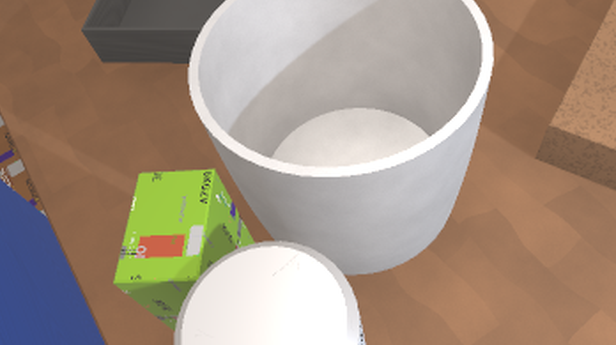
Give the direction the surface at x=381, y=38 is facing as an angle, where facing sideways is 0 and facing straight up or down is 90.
2°
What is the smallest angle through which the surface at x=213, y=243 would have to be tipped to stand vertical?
0°
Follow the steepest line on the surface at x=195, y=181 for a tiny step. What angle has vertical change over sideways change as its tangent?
0°
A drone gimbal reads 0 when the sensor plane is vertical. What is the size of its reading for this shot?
56°
